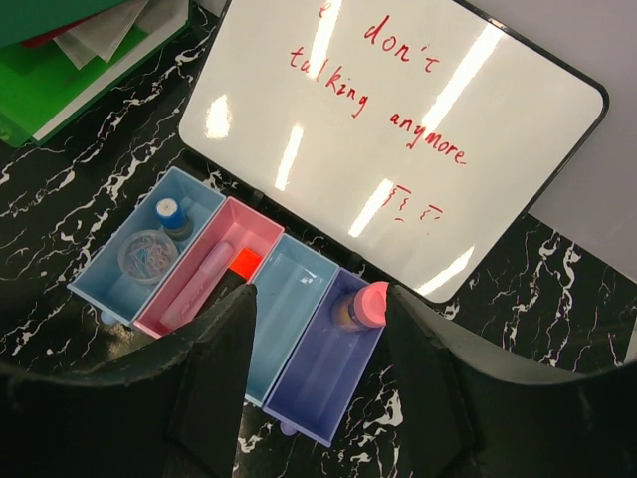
Along the camera's viewing axis, the purple-blue translucent plastic bin near <314, 383> is 45.6 cm out.
From the viewpoint of this photo, the spot at <402, 233> is 47.5 cm away.
The range from the camera to the spot at <164, 73> is 55.9 cm.
The photo places the spot at <362, 255> at a depth of 49.2 cm.
From the viewpoint of this photo, the spot at <260, 228> is 47.3 cm away.
The z-distance from the camera to the spot at <350, 175> is 46.9 cm.
